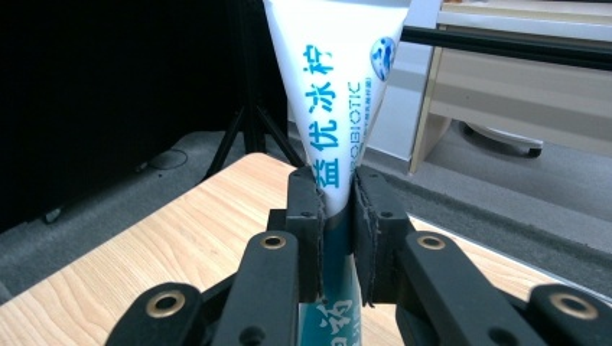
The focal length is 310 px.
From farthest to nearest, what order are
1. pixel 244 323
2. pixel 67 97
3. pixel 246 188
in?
pixel 67 97, pixel 246 188, pixel 244 323

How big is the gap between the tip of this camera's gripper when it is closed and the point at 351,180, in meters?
0.020

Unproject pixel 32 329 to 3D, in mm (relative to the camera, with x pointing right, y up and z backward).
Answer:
(-285, -164, -326)

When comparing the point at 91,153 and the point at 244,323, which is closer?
the point at 244,323

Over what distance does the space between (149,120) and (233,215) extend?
3.756 feet

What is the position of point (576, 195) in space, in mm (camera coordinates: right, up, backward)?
(1186, -99, -1361)

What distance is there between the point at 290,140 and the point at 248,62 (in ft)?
1.789

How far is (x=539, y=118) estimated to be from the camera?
1.100 meters

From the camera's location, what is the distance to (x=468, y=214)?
128.5cm

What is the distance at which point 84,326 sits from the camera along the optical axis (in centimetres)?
32.6

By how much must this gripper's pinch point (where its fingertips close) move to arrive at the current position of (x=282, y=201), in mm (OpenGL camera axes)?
(-44, -37, -367)

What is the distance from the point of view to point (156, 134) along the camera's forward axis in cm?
145.0

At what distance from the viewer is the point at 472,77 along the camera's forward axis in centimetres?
116.0

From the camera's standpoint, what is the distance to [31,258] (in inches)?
43.81

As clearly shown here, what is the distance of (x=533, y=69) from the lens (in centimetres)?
104.2

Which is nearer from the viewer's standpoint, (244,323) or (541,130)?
(244,323)

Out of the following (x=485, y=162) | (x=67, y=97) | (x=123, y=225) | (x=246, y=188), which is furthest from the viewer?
(x=485, y=162)

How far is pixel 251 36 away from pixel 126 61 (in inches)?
19.55

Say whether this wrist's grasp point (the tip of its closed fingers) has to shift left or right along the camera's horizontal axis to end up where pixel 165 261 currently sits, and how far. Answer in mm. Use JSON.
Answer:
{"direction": "left", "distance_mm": 185}

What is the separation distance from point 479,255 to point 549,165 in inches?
60.07

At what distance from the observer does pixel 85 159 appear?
1.244 m

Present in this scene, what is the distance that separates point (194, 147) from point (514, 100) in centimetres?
147.0

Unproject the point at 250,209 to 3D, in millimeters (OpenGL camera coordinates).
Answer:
(-81, -55, -465)

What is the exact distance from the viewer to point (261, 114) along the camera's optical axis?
145.7 cm

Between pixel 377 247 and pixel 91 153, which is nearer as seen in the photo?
pixel 377 247

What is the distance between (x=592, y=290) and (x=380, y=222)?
134.5cm

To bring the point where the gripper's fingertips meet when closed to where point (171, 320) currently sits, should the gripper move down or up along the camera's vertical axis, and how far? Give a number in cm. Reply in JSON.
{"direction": "down", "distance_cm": 1.8}
